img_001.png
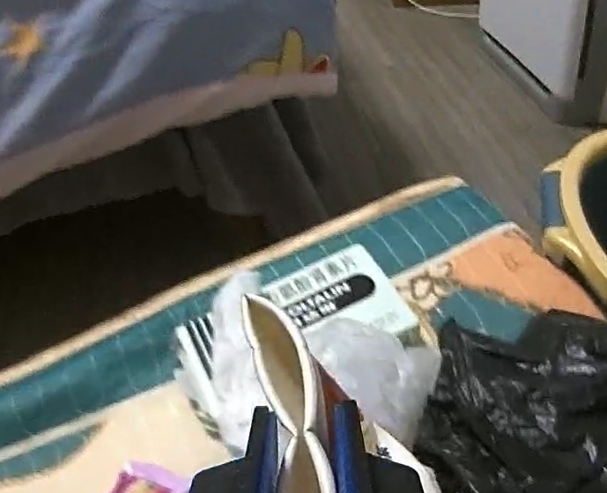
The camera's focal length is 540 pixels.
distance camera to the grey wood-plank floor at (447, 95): 985 mm
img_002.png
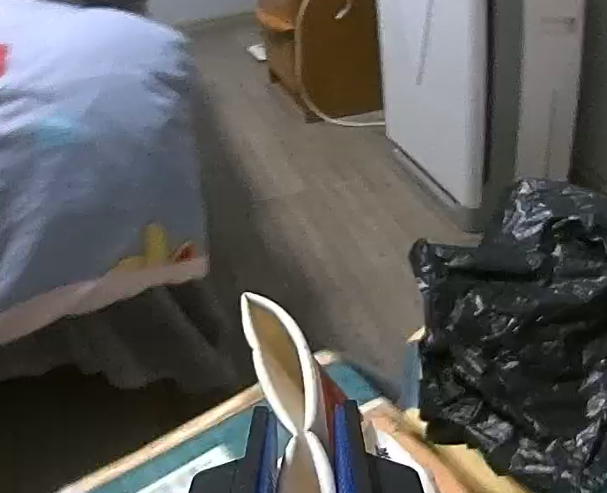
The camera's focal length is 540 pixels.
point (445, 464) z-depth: 328 mm
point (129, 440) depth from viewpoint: 652 mm
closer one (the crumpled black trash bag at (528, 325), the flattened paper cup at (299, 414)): the flattened paper cup
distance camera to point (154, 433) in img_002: 661 mm
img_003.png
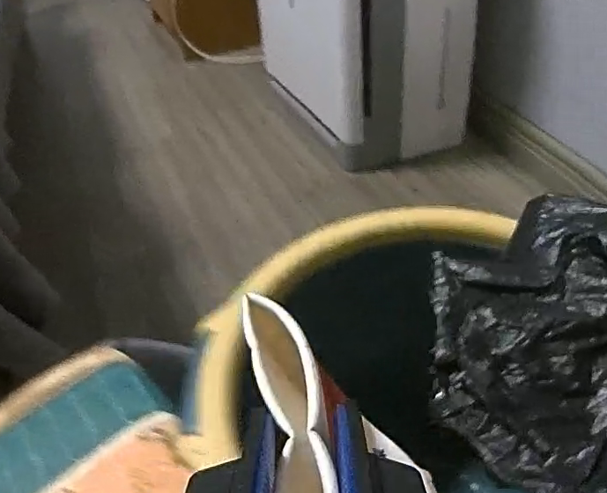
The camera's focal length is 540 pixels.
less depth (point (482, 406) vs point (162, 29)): point (482, 406)
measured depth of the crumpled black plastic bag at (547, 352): 204 mm
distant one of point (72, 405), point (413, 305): point (413, 305)
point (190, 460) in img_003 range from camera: 233 mm
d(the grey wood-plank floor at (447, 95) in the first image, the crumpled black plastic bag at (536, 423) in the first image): 867 mm
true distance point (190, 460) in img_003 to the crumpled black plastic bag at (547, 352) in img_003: 165 mm
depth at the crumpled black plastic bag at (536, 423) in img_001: 218 mm
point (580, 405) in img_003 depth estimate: 194 mm
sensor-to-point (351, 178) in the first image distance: 817 mm
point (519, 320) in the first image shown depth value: 314 mm
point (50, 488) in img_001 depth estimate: 264 mm
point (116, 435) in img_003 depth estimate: 266 mm
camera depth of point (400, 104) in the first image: 973 mm
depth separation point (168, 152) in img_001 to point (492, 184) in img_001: 253 mm
